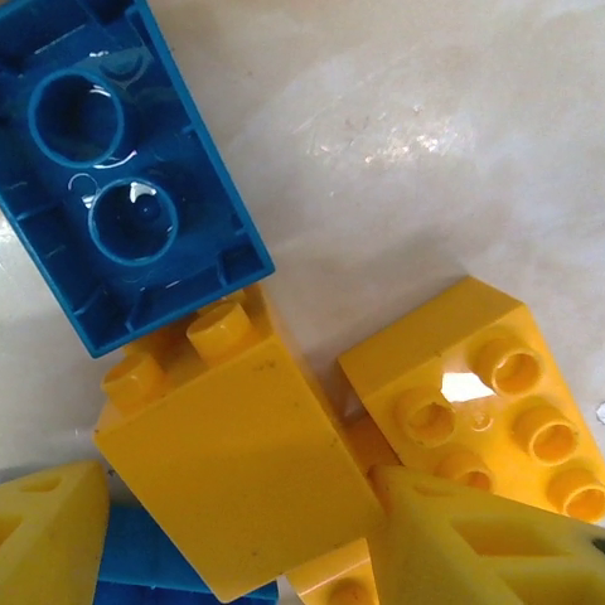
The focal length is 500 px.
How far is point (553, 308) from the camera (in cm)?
10.2
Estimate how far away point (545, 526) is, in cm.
6.7
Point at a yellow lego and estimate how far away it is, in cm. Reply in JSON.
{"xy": [460, 383], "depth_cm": 8.6}
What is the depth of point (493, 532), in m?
0.071
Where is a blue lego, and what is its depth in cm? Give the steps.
Location: (62, 97)
Opposite edges: (0, 205), (195, 111)
Size in pixels = sqrt((195 - 0)^2 + (205 - 111)^2) = 216 px
True size: about 3.0 cm
Distance = focal length * true size / size in pixels = 500 * 3.0 / 216 = 6.9 cm
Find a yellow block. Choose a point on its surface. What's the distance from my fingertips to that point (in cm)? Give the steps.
Where the fingertips would meet: pixel (236, 487), depth: about 9.4 cm
Yellow block: pixel (217, 429), depth: about 7.3 cm
Ahead = object depth - fingertip depth = 7.3 - 9.4 = -2.1 cm
Right of the fingertips: about -0.3 cm
Down from the fingertips: about -1.6 cm
Straight-line distance = sqrt(ahead^2 + right^2 + down^2) = sqrt((-2.1)^2 + (-0.3)^2 + (-1.6)^2) = 2.7 cm
